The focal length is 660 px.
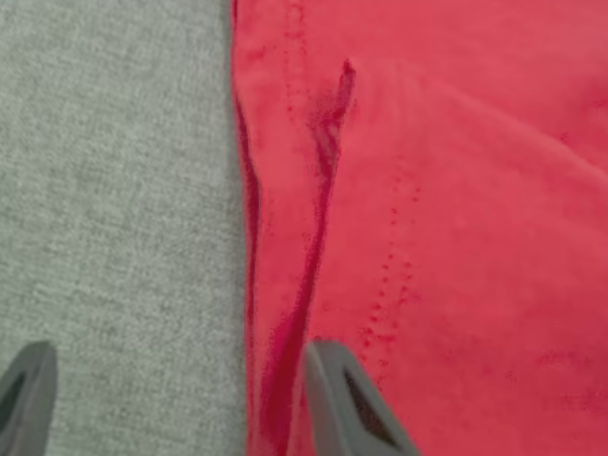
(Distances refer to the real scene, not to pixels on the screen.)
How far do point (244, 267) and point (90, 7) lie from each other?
0.068 meters

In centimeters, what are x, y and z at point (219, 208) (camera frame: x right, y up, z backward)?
(-1.6, 0.4, -12.6)

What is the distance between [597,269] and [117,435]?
0.321 ft

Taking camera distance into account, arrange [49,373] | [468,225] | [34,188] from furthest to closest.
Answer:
[468,225] → [34,188] → [49,373]

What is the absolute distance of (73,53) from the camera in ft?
0.432

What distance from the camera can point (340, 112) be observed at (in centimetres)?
14.3

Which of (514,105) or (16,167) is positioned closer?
(16,167)

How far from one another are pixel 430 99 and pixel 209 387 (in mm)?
76

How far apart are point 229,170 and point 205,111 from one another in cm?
1.5

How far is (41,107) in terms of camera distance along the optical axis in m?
0.122

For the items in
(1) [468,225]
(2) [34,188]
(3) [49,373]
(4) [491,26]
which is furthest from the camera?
(4) [491,26]

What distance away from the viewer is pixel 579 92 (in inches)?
7.27

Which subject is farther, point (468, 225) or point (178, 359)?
point (468, 225)

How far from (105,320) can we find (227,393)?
24 mm

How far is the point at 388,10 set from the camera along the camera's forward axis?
0.179 metres

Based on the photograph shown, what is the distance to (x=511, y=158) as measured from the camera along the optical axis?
148 mm

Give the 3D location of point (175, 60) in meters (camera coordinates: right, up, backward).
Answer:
(-0.028, 0.036, -0.142)

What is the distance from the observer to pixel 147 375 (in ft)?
0.343

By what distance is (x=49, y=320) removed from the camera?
0.336ft

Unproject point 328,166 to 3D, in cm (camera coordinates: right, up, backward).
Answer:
(0.4, 1.2, -13.8)

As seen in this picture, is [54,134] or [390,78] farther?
[390,78]

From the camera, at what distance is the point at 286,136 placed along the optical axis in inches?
5.45

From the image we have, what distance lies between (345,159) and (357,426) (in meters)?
0.060
